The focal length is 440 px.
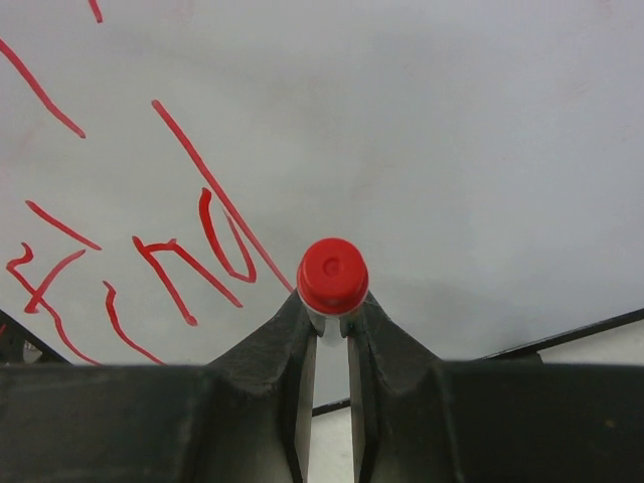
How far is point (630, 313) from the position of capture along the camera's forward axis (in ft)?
0.586

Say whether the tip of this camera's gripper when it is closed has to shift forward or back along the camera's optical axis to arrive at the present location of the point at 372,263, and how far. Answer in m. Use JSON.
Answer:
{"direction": "forward", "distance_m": 0.026}

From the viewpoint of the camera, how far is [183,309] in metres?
0.202

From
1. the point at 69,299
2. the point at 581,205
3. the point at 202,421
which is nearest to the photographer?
the point at 202,421

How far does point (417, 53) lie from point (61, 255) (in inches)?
6.44

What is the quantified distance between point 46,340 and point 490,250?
0.708 feet

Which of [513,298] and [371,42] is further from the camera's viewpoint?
[513,298]

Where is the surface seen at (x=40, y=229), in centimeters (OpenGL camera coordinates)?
(-11.5, 0.5, -18.2)

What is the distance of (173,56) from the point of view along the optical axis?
0.138 meters

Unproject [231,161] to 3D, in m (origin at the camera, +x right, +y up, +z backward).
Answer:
(-0.032, 0.028, -0.156)

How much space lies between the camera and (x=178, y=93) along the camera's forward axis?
14.4 cm

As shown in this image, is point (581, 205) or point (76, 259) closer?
point (581, 205)

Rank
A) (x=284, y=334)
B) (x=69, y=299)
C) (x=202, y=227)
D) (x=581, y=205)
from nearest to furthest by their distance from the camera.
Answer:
(x=284, y=334)
(x=581, y=205)
(x=202, y=227)
(x=69, y=299)

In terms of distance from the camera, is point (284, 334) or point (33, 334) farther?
point (33, 334)

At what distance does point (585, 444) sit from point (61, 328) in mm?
239

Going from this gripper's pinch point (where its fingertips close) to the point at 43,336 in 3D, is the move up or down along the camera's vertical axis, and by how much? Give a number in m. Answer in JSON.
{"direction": "down", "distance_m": 0.029}

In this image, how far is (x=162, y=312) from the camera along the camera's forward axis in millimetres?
204

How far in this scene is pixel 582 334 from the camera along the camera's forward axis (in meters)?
0.188

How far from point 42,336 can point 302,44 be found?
7.60 inches

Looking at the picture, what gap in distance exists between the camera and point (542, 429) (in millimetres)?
30

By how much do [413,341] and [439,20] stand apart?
0.300 feet

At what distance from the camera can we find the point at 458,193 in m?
0.154

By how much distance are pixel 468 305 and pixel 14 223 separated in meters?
0.191

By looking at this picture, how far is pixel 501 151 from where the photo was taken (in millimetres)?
143

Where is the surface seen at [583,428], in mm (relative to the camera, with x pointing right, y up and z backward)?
(19, -13, -30)

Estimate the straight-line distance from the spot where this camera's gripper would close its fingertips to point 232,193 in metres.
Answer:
0.053

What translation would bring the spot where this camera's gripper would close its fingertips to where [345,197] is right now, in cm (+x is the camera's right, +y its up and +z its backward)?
(0.5, 3.4, -1.0)
